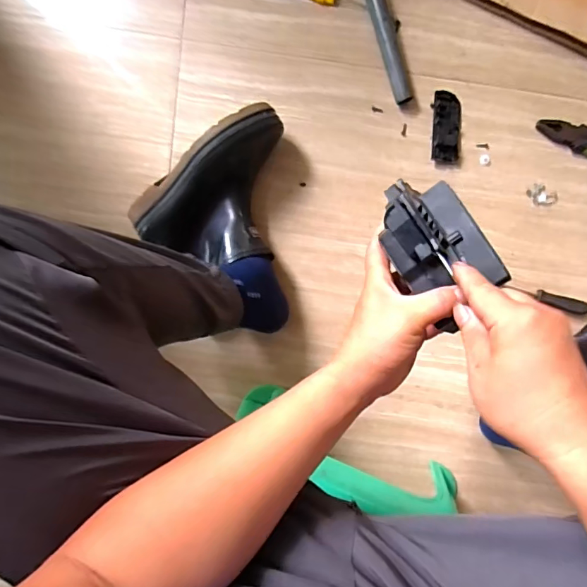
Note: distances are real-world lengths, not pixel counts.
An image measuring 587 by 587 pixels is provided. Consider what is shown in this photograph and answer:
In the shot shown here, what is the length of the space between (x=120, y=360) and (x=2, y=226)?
11.6cm

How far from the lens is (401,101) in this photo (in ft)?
2.17

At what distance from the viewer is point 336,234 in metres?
0.68

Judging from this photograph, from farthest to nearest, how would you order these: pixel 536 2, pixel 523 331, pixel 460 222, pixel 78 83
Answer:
pixel 78 83 → pixel 536 2 → pixel 460 222 → pixel 523 331

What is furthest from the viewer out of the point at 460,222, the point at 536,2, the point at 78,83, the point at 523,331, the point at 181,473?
the point at 78,83

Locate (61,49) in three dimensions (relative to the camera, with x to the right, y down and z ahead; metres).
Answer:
(-0.328, -0.346, 0.735)

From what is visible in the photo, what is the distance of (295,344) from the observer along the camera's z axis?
68.8 cm

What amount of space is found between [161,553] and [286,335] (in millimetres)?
431

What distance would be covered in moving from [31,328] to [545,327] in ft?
1.04

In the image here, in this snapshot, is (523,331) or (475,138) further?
(475,138)

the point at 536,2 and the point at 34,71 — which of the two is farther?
the point at 34,71

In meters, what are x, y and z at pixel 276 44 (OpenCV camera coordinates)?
(-0.018, -0.353, 0.698)

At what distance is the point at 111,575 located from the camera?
26.7cm

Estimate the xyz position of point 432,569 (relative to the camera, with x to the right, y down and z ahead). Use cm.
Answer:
(11.6, 23.0, 34.4)

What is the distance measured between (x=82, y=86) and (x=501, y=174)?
62.4cm

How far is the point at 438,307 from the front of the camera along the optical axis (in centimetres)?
33.0

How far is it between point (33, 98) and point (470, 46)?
647mm

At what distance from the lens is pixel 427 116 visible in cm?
66.4

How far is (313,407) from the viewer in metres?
0.33

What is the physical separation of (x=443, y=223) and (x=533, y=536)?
0.27 metres

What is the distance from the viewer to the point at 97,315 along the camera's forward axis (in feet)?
1.11

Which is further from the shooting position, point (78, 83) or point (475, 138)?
point (78, 83)

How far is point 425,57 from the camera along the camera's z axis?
26.20 inches
